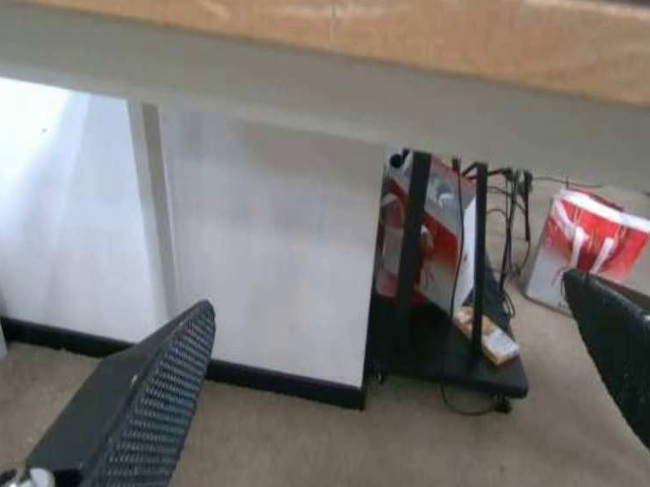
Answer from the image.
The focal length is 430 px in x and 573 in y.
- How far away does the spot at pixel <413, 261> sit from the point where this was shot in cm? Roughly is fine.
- Roughly 99 cm.
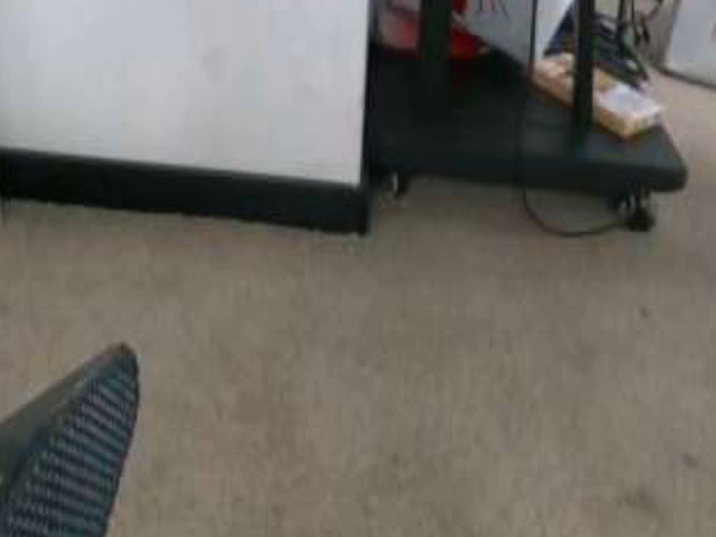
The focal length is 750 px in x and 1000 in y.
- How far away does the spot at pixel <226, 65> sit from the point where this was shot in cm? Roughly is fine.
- Roughly 82 cm.
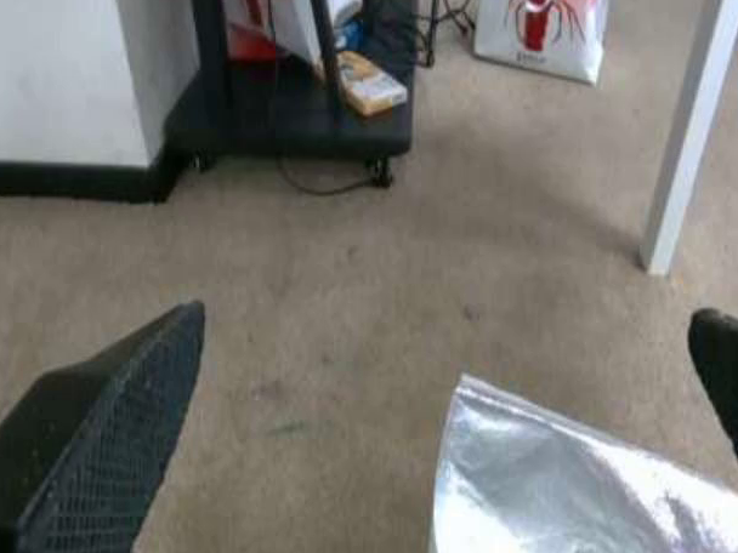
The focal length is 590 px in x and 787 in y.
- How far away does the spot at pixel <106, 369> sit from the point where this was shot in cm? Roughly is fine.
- Roughly 9 cm.
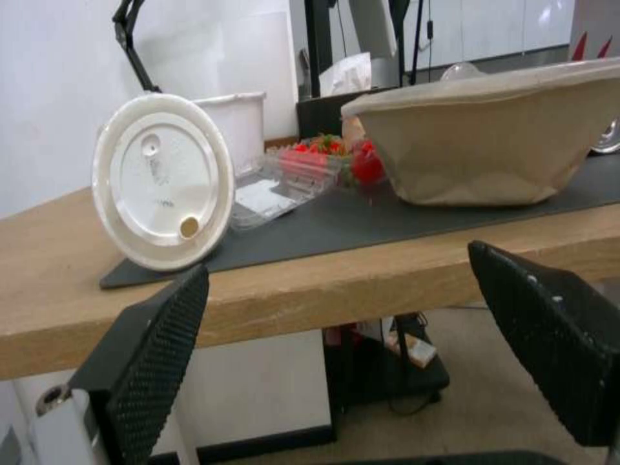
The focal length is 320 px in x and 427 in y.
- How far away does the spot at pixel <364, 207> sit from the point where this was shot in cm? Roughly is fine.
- Roughly 27 cm.
